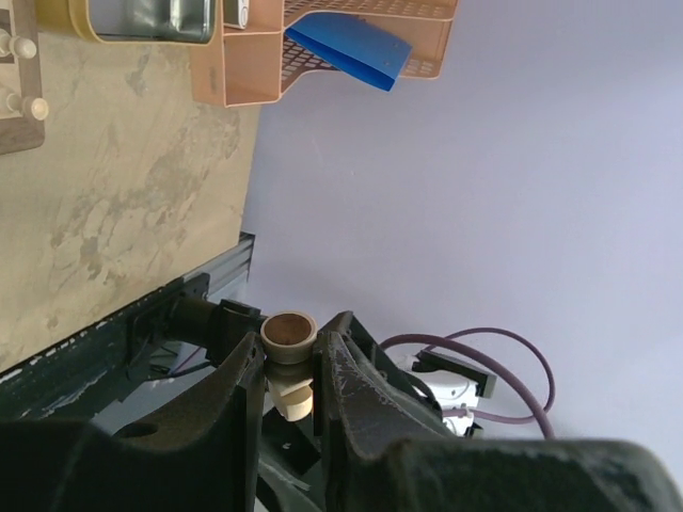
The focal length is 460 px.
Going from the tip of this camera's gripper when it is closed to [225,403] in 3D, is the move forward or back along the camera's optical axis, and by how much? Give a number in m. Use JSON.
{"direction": "back", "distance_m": 0.065}

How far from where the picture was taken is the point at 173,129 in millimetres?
522

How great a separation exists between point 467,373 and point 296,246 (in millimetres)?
435

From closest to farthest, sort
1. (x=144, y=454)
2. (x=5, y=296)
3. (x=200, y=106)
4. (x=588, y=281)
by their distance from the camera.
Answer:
1. (x=144, y=454)
2. (x=5, y=296)
3. (x=200, y=106)
4. (x=588, y=281)

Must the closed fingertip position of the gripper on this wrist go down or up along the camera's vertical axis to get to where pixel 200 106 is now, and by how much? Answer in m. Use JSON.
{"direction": "up", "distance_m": 0.214}

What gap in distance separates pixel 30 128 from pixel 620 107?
782 millimetres

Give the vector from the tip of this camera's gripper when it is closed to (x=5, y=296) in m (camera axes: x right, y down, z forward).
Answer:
(-0.249, 0.005, 0.197)

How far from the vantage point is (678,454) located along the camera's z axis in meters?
0.849

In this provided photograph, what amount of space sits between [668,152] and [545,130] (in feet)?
0.599

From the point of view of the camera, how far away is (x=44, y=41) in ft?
1.057

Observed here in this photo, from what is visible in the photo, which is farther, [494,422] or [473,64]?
[494,422]

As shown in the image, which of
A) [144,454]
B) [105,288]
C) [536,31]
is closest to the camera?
[144,454]

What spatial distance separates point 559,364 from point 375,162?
1.622 feet

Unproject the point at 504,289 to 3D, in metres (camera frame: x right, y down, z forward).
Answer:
(0.288, 0.060, 0.828)

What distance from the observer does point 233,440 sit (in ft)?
0.216

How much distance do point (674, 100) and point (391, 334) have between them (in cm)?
58.8

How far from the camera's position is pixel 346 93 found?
2.596 ft

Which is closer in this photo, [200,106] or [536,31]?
[200,106]

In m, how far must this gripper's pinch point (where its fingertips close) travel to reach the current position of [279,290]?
0.773

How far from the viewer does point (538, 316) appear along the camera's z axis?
82.8 cm

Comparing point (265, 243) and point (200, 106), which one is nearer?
point (200, 106)

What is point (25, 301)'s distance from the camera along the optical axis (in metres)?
0.366

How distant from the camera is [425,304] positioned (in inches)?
33.92

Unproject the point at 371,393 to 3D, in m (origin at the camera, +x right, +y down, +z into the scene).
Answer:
(0.006, 0.027, 0.091)

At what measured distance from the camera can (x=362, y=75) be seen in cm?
63.3

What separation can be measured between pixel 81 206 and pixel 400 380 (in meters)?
0.330

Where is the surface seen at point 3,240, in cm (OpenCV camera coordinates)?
(-25.4, -1.2, 33.0)
